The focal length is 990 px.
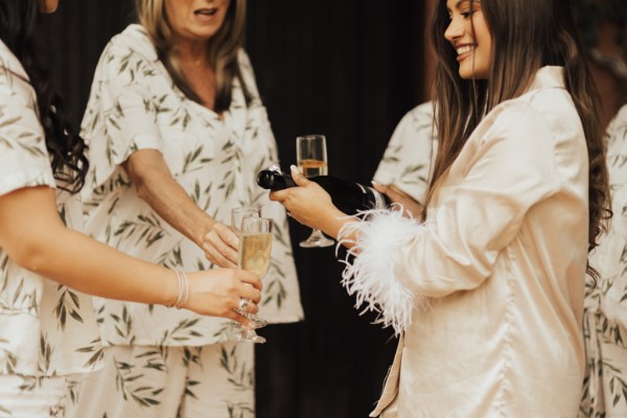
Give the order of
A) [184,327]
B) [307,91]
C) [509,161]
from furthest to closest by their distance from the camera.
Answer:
[307,91]
[184,327]
[509,161]

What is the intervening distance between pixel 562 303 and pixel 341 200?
28.1 inches

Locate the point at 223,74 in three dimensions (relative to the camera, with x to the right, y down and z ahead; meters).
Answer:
(-0.30, -0.44, 3.26)

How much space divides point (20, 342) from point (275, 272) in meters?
1.45

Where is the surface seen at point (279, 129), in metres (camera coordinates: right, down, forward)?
(-0.15, -0.36, 4.46)

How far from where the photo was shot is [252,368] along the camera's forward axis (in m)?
3.21

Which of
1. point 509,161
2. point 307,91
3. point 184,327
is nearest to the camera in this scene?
point 509,161

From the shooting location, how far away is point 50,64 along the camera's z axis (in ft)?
6.76

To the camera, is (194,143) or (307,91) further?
(307,91)

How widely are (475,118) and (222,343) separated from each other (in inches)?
44.6

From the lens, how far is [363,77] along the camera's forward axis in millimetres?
4527

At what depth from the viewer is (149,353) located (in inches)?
119

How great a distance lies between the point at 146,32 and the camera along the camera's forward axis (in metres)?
3.13

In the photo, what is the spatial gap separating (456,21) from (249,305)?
81cm

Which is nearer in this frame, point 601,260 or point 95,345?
point 95,345

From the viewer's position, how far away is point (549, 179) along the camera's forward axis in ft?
6.62

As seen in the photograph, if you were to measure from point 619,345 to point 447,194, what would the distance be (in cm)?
115

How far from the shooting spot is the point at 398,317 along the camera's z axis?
2.19 meters

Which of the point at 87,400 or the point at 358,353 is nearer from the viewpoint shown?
the point at 87,400

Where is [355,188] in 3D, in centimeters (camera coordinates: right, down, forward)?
(11, -5, 258)

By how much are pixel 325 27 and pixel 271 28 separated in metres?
0.25

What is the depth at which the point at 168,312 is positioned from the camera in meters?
3.01

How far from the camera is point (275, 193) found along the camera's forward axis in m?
2.42
